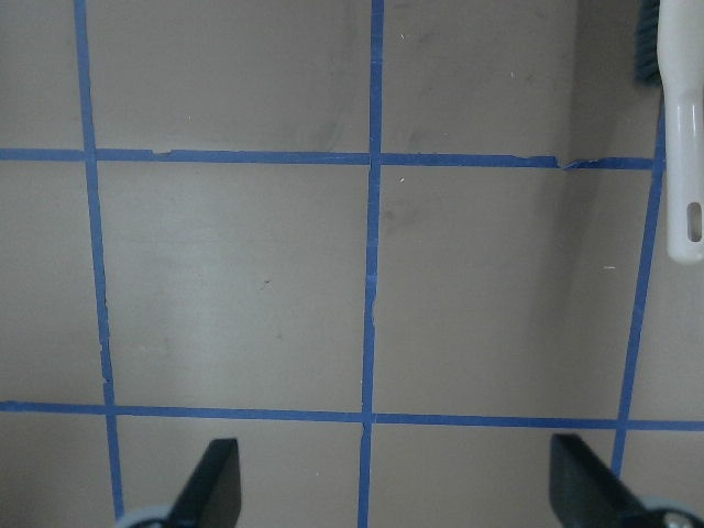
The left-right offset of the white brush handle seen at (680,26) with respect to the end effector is 0.215 metres to the right.
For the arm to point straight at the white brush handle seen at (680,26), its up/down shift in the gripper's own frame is 0.205 metres up.
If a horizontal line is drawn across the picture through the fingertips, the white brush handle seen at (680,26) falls above it.
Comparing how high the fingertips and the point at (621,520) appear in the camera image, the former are higher.
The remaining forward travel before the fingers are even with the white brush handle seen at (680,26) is 0.210 metres.
